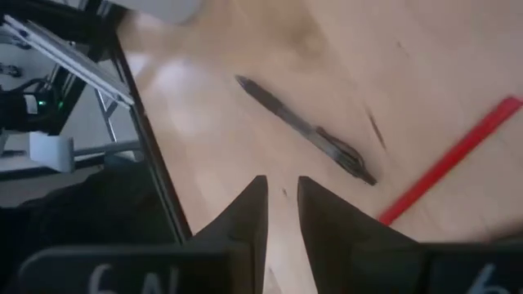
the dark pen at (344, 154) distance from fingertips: 8.9 centimeters
